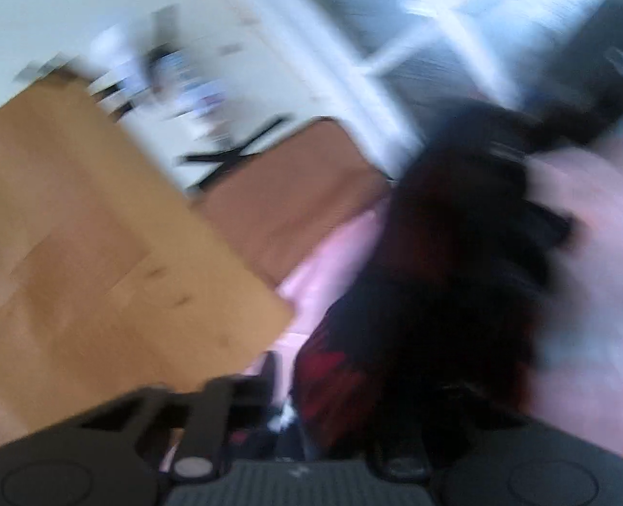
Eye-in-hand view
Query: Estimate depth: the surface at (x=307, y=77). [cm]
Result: 64.4
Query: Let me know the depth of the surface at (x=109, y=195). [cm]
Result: 44.5
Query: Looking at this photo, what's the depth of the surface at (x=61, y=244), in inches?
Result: 15.9
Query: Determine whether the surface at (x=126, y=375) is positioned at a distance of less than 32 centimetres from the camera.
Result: No
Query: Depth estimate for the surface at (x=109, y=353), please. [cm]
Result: 41.8
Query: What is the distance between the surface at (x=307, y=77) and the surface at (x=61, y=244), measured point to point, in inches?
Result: 20.8
